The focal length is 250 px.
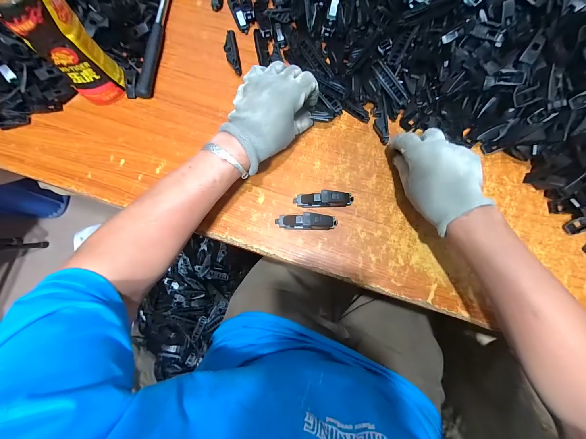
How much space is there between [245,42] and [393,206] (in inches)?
14.35

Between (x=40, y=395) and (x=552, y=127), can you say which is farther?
(x=552, y=127)

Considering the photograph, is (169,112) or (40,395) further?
(169,112)

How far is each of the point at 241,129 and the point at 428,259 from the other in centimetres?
29.2

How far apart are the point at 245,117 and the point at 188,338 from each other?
65.0 centimetres

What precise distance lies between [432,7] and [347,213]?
0.29 metres

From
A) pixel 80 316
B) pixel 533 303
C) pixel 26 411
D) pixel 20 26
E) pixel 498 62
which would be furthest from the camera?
pixel 498 62

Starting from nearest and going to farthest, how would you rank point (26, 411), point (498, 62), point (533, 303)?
point (26, 411)
point (533, 303)
point (498, 62)

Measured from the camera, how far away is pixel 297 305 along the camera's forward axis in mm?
413

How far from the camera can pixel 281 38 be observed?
0.42 m

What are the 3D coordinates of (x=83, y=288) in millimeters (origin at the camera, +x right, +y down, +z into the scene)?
(-176, 58, 213)

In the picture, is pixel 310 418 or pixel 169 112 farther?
pixel 169 112

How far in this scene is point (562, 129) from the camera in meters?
0.32

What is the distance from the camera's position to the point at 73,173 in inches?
14.77

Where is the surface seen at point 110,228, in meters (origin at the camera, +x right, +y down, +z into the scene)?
(-0.176, 0.009, 0.245)

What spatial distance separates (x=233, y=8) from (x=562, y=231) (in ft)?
1.99

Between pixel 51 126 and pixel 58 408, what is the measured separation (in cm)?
43.4

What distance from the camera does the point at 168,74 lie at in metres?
0.42

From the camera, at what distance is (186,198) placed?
0.885 feet

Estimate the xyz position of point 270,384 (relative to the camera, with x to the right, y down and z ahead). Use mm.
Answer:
(-23, 167, 256)

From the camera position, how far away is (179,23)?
1.446ft

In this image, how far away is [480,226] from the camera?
0.876ft

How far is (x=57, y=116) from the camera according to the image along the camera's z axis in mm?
398
